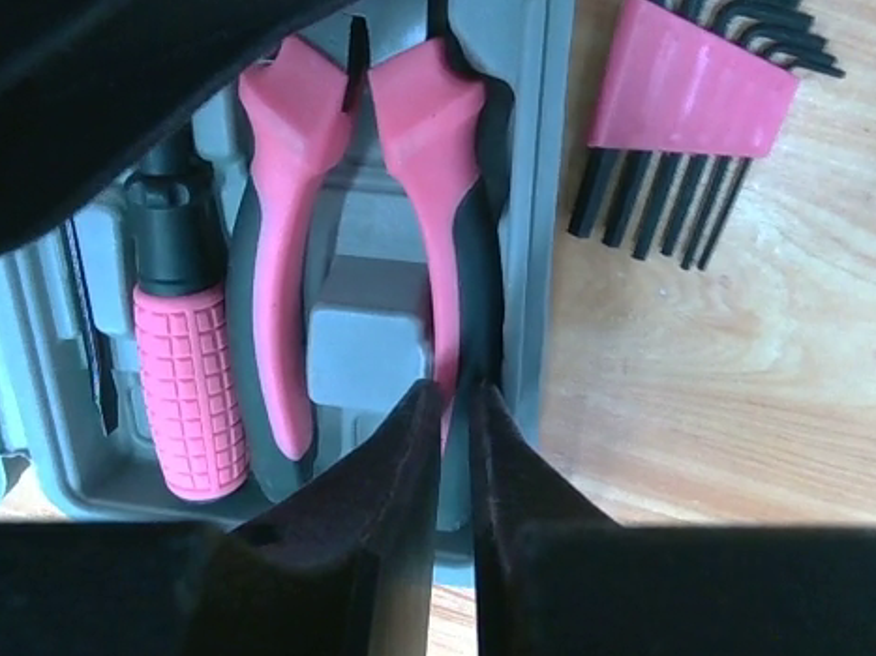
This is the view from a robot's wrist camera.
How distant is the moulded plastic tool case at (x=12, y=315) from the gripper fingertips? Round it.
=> Approx. 0.10 m.
